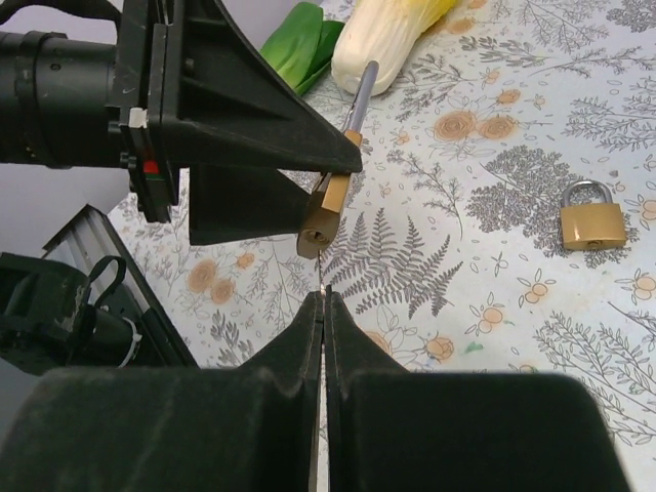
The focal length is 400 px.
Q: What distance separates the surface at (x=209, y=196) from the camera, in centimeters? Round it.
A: 22
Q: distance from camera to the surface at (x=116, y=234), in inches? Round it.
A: 22
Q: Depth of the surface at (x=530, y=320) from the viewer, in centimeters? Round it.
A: 27
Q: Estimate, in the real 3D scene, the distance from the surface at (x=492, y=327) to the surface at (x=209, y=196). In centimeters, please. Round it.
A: 21
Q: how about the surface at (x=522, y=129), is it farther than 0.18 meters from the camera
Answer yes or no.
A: Yes.
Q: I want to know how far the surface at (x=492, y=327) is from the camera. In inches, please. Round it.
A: 11
